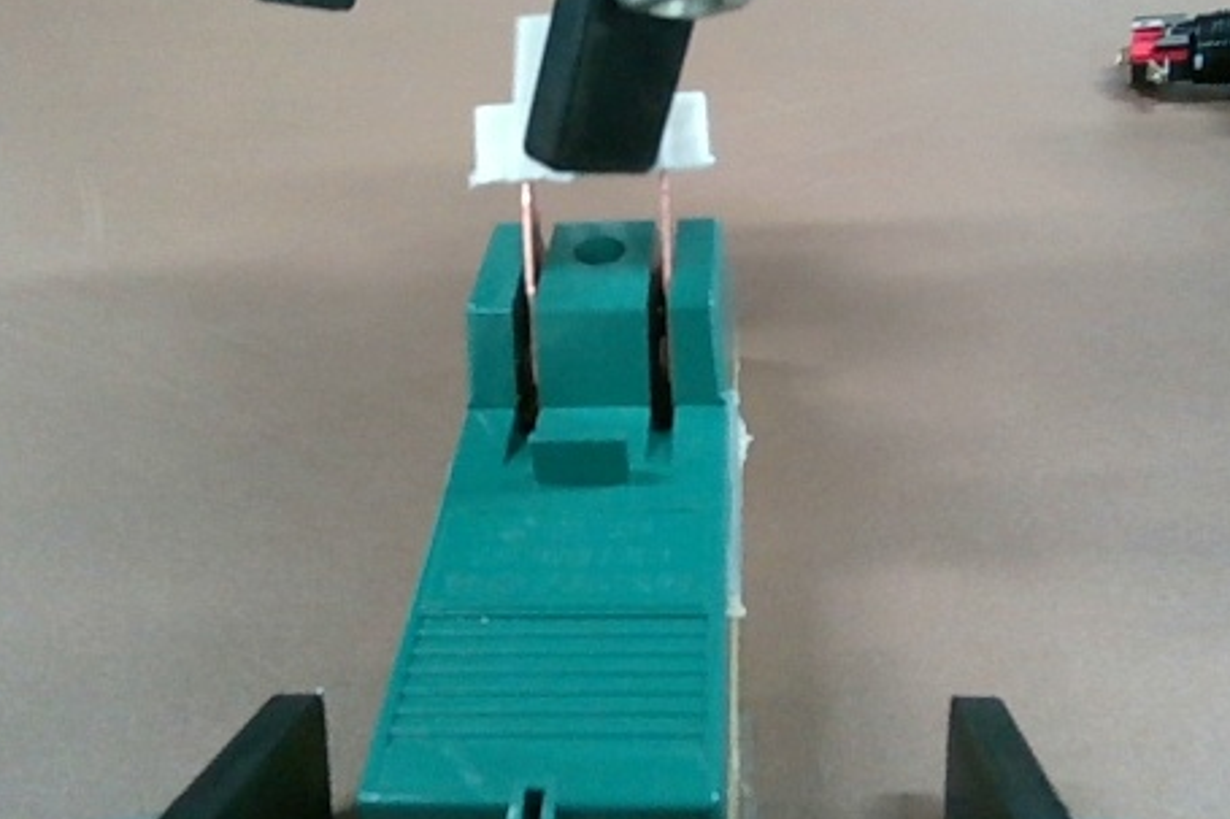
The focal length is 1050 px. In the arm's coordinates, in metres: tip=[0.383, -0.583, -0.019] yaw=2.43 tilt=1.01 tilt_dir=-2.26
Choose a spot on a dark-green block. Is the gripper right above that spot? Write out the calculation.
Dark-green block: at (571, 623)
Going straight down, the gripper lands at: (634, 759)
Gap right in the image ≈ -0.004 m
Gap up in the image ≈ -0.006 m (measured in the arm's xy plane; from this camera angle, the point appears above the landing spot)
Image right, in the arm's axes = (cos(yaw), sin(yaw)) = (cos(2.43), sin(2.43)) = (-0.757, 0.653)
Image up, in the arm's axes = (-sin(yaw), cos(yaw)) = (-0.653, -0.757)
Move = gap right · image right + gap up · image up = -0.004 · (-0.757, 0.653) + (-0.006) · (-0.653, -0.757) = (0.007, 0.002) m
Target = tip + move = (0.383, -0.583) + (0.007, 0.002) = (0.390, -0.581) m
Length of the move = √(0.007² + 0.002²) = 0.007 m
Lined up (within 0.02 m)? 0.007 < 0.02, so yes
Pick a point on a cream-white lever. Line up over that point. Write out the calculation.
Cream-white lever: at (685, 136)
Going straight down, the gripper lands at: (634, 759)
Gap right in the image ≈ 0.012 m
Gap up in the image ≈ 0.069 m
Image right, in the arm's axes = (cos(yaw), sin(yaw)) = (cos(2.43), sin(2.43)) = (-0.757, 0.653)
Image up, in the arm's axes = (-sin(yaw), cos(yaw)) = (-0.653, -0.757)
Move = gap right · image right + gap up · image up = 0.012 · (-0.757, 0.653) + 0.069 · (-0.653, -0.757) = (-0.054, -0.044) m
Target = tip + move = (0.383, -0.583) + (-0.054, -0.044) = (0.329, -0.627) m
Length of the move = √((-0.054)² + (-0.044)²) = 0.070 m
Lined up to begin with (within 0.02 m)? 0.070 ≥ 0.02, so no
